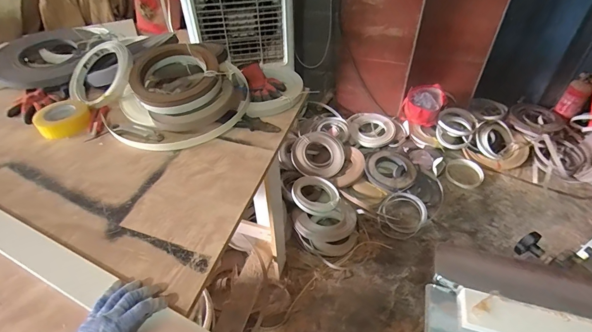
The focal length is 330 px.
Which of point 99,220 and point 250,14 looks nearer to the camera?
point 99,220

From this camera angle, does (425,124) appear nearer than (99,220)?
No

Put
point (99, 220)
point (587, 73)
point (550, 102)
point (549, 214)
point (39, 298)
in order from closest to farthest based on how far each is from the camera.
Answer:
1. point (39, 298)
2. point (99, 220)
3. point (549, 214)
4. point (587, 73)
5. point (550, 102)

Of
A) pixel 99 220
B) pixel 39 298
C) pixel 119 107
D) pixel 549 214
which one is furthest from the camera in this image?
pixel 549 214

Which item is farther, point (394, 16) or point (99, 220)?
point (394, 16)

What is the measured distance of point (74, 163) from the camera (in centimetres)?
88.0

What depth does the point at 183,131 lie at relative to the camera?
883 mm

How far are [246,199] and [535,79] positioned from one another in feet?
7.262

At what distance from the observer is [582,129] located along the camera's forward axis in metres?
1.865

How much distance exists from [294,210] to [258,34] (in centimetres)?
116.0

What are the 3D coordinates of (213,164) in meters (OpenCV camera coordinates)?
(-0.202, -0.003, 0.800)

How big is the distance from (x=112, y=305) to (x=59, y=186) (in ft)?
1.456

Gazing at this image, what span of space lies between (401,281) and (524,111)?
1.409 m

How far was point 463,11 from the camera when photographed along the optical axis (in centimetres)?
189.6

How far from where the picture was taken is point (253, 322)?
1.348 metres

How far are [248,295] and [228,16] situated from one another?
1.761 metres

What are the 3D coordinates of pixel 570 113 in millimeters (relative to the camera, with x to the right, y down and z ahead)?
(1662, -319, 1968)

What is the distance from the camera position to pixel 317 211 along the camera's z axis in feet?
5.602

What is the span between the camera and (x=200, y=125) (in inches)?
34.07

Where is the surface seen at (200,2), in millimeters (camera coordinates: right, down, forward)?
(-642, -1107, 2193)

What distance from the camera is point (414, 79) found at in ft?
6.810

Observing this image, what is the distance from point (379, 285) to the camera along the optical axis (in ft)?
4.770

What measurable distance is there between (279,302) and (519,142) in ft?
5.458
